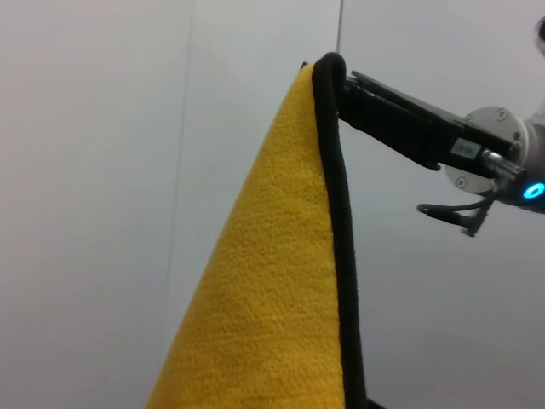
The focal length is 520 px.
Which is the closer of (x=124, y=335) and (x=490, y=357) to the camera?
(x=124, y=335)

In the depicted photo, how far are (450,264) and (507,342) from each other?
0.473 ft

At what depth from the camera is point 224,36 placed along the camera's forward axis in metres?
0.681

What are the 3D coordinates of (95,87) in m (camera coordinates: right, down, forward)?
(-0.166, -0.116, 0.507)

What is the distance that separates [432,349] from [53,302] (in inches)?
23.85

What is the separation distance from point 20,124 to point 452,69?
67.4cm

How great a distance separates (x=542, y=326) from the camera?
0.802 metres

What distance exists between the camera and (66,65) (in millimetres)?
479

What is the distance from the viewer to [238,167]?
70.5 centimetres

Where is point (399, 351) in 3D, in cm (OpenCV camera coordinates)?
(21.6, 23.6, 85.0)

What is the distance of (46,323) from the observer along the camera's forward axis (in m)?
0.455

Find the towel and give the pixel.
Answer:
(272,281)

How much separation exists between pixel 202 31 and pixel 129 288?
32.5 cm

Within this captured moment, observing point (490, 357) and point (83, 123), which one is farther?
point (490, 357)

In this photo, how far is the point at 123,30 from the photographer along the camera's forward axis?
1.760ft

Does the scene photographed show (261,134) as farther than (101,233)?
Yes

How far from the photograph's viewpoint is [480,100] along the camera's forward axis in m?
0.839

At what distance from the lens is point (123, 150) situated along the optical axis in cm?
53.5
